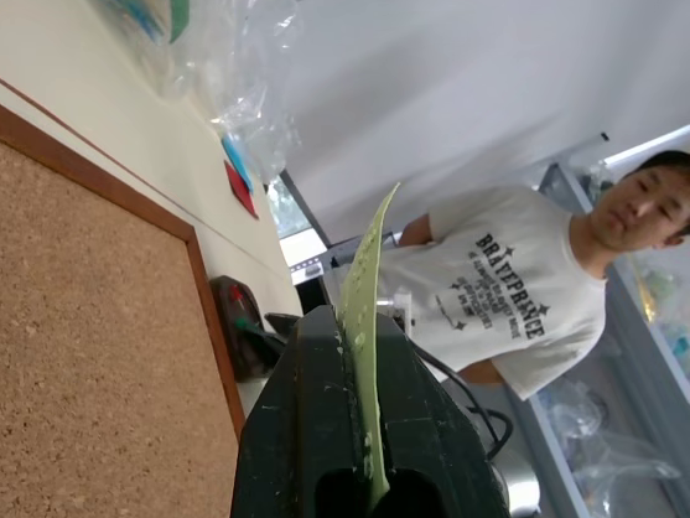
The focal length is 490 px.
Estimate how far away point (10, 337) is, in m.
0.163
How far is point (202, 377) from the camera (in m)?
0.306
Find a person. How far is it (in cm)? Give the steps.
Location: (492, 298)
Opposite edges: (527, 187), (565, 371)
Span in pixels = √((565 - 527)² + (371 - 187)²) = 188 px
Physical span ≈ 39.7 cm
Depth = focal length × physical span / span in pixels = 490 × 39.7 / 188 = 103.5 cm
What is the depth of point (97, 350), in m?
0.210
